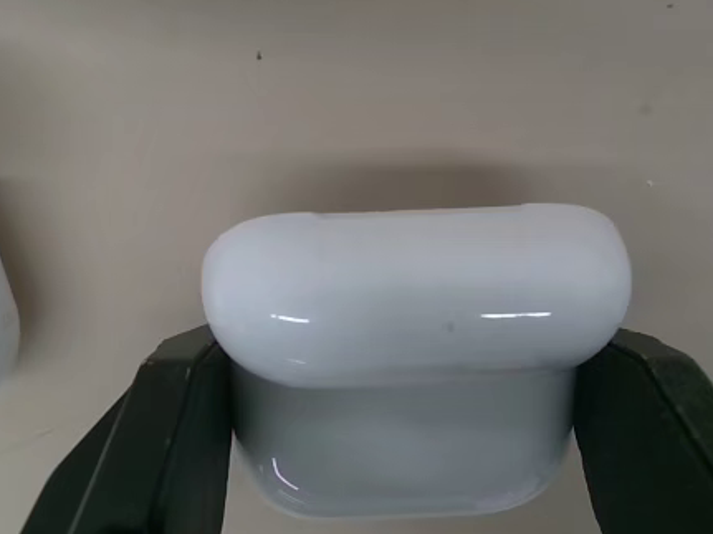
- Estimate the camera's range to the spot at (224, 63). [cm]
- 8.6 cm
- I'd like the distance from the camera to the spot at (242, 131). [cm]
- 8.8 cm
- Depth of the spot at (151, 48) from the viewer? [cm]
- 8.4 cm
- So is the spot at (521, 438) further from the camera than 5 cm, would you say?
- yep
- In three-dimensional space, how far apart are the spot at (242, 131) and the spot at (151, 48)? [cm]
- 1.5 cm
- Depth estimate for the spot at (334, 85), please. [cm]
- 8.8 cm
